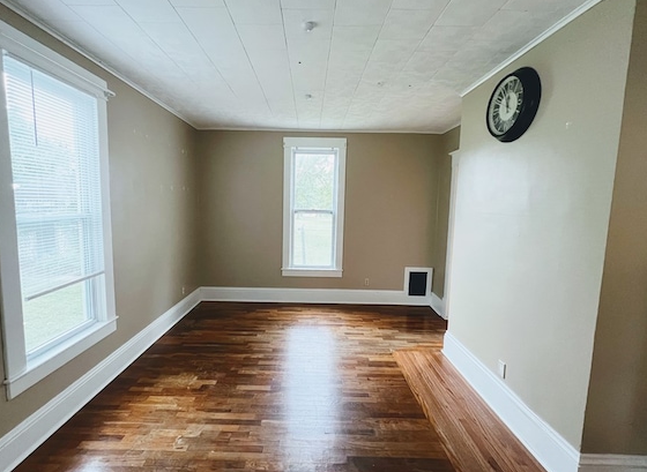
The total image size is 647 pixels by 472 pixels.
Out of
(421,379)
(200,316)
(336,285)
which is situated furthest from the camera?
(336,285)

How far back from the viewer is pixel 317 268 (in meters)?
4.97

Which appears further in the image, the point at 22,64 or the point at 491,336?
the point at 491,336

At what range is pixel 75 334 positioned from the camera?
226cm

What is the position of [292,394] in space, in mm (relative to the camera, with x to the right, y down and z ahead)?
(-249, 1256, 2539)

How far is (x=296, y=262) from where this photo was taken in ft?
16.3

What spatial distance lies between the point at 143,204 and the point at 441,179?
3.88 meters

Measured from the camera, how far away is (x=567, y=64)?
1.87m

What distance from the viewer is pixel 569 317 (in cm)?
182

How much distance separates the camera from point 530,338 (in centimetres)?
212

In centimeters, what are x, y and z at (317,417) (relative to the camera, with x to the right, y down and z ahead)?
(-5, 129, 228)

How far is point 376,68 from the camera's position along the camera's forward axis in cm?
248

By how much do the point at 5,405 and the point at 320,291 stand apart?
3702 mm

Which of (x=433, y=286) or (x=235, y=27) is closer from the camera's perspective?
(x=235, y=27)

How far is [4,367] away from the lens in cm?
166

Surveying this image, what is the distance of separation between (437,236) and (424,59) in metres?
3.01

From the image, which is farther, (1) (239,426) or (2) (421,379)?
(2) (421,379)

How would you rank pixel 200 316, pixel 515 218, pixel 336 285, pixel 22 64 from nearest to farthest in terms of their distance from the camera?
pixel 22 64, pixel 515 218, pixel 200 316, pixel 336 285

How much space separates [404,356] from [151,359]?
8.19 feet

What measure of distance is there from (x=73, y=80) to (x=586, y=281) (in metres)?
3.30

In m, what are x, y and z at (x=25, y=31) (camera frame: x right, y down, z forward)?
(-1.70, -1.17, 1.77)

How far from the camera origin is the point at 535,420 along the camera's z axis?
2.04 meters

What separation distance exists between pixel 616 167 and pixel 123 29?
2.76 meters
